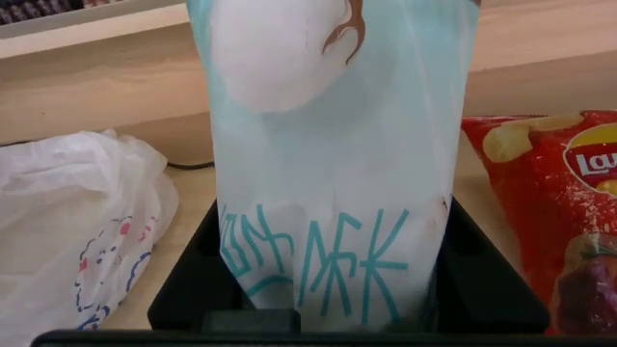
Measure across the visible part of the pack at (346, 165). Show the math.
Real size ≈ 5.6 cm
Endpoints: (216, 165), (455, 165)
Size in the image = 455 − 216 = 239 px
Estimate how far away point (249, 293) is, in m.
0.077
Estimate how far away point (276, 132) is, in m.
0.068
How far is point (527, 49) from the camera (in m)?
0.448
